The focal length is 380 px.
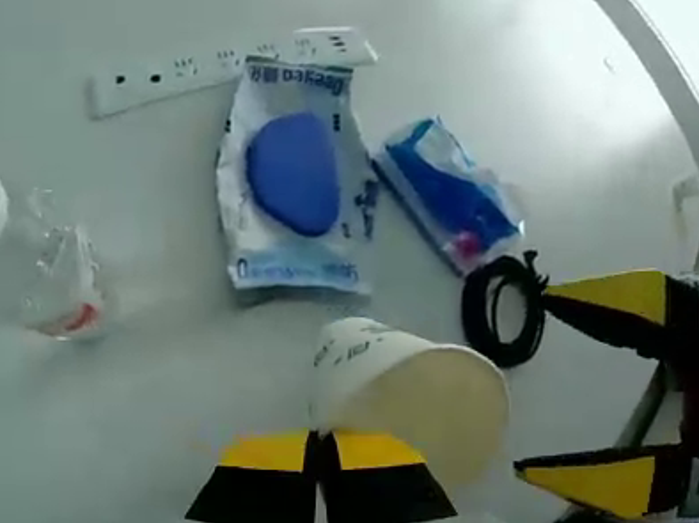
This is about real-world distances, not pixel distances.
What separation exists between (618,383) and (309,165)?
0.44 meters

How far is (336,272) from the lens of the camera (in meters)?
0.27

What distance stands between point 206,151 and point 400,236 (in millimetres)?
172

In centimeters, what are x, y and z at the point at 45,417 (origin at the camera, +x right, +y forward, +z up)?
(-21.7, 18.6, -11.5)

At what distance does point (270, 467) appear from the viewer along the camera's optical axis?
84mm

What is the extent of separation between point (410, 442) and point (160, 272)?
21.1 cm

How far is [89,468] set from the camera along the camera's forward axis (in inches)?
7.43

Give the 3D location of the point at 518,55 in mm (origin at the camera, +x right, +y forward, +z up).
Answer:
(255, 456, 303)

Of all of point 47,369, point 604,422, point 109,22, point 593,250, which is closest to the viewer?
point 47,369

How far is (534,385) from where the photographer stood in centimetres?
32.0

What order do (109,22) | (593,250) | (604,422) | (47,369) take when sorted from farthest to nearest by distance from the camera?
(593,250) > (604,422) > (109,22) > (47,369)

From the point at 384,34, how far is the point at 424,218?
0.761ft

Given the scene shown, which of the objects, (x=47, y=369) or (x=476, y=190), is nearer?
(x=47, y=369)

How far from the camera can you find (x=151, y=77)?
272mm

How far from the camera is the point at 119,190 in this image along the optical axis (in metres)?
0.24

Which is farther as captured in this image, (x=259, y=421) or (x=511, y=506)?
(x=511, y=506)

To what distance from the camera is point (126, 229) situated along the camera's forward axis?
0.788 feet

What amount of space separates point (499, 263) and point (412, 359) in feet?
0.82

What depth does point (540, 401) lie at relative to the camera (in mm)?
318

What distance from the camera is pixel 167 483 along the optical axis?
0.678ft

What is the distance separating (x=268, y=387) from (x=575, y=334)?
0.33 m

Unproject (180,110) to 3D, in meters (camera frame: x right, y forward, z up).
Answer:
(-0.142, 0.274, 0.126)

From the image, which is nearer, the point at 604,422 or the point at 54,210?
the point at 54,210
